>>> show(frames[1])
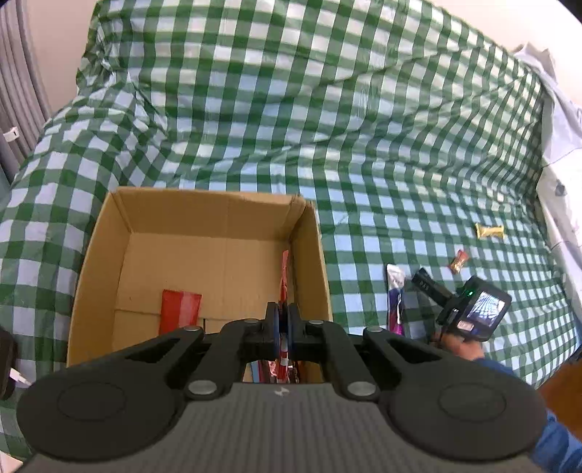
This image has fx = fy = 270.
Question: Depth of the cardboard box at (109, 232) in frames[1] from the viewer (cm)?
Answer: 30.7 centimetres

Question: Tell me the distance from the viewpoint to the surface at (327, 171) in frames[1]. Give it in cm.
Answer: 57.2 centimetres

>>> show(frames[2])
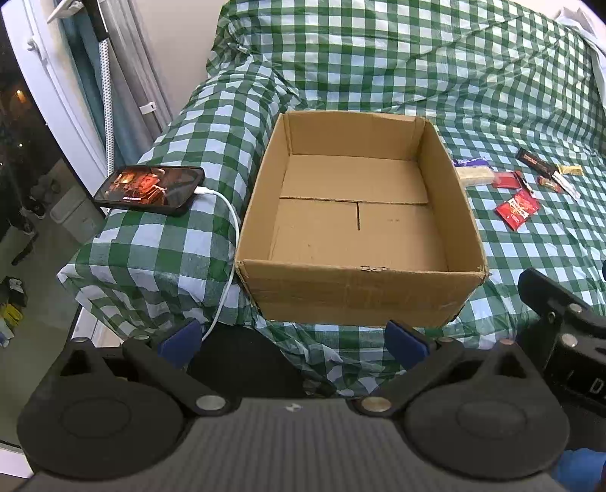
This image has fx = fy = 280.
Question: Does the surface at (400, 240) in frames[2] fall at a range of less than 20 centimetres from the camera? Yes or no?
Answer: No

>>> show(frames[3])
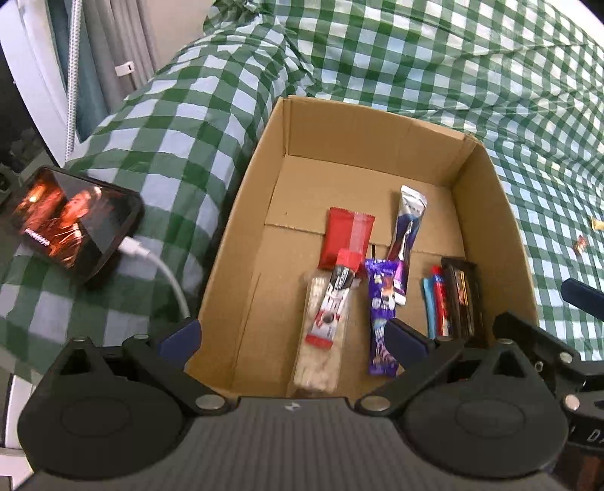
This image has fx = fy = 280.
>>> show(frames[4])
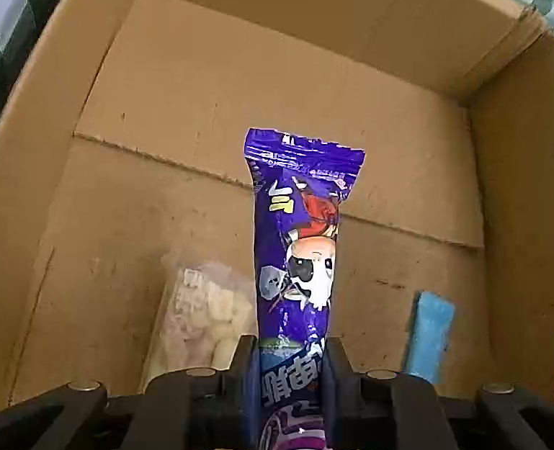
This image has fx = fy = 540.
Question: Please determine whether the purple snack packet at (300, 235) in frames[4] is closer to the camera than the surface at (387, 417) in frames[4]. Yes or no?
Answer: No

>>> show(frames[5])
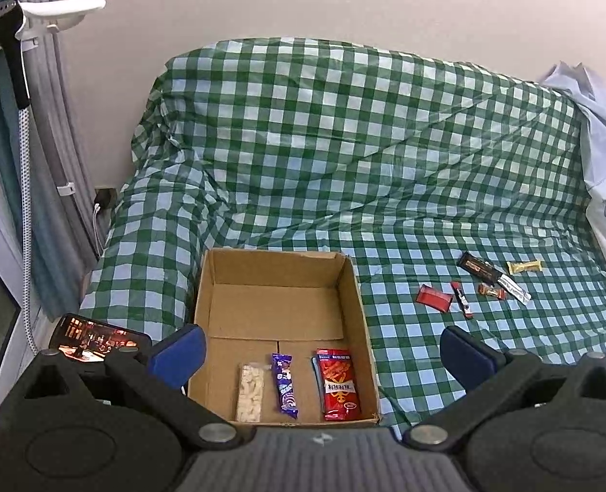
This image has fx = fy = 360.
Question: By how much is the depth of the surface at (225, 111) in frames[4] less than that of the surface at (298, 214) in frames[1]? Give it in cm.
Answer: 5.9 centimetres

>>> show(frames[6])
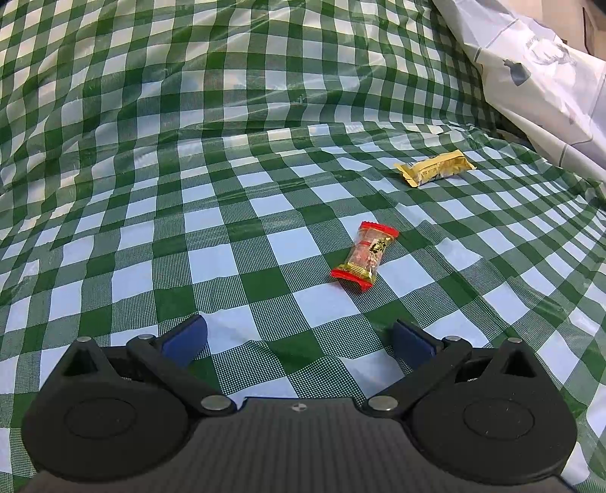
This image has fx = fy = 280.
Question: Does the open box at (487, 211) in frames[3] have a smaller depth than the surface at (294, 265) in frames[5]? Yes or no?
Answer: Yes

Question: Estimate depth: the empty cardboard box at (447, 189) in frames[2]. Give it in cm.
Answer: 36.3 centimetres

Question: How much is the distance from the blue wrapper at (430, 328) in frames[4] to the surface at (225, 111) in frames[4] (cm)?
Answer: 17.4 centimetres

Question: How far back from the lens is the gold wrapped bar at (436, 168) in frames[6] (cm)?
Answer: 28.6 centimetres

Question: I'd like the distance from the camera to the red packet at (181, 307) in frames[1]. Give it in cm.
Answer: 33.2 centimetres

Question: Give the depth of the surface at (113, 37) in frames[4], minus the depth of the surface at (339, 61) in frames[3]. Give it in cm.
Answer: -17.5 centimetres

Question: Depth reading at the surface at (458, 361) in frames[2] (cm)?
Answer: 7.7 centimetres

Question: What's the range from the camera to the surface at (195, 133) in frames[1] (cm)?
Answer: 52.8 centimetres

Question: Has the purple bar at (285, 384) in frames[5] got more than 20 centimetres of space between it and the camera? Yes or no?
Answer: Yes

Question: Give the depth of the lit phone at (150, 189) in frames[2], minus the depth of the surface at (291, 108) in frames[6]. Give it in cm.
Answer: -6.2 centimetres

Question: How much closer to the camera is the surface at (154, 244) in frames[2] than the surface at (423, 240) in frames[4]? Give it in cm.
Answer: 5.0 centimetres

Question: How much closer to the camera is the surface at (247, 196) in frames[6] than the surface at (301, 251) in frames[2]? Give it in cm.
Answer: 15.6 centimetres

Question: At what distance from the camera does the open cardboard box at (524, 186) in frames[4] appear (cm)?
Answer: 31.5 centimetres

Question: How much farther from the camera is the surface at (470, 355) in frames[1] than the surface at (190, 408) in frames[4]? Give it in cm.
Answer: 21.7 centimetres

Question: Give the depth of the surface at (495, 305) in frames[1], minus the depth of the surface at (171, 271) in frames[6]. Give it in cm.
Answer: 12.2 centimetres

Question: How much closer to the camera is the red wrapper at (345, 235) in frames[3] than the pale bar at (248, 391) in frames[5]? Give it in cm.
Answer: 23.7 centimetres

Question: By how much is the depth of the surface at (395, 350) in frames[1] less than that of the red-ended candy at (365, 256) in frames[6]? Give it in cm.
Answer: 10.6 centimetres

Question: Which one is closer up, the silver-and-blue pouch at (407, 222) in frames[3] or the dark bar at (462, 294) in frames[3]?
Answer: The dark bar

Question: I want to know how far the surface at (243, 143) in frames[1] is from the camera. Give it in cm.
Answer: 53.7 centimetres

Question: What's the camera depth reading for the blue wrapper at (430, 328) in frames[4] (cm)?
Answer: 29.2 centimetres

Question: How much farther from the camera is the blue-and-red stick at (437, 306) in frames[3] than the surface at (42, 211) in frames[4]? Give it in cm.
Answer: 3.8 centimetres

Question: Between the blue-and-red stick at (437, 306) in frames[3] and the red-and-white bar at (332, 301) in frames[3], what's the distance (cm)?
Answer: 12.3 centimetres

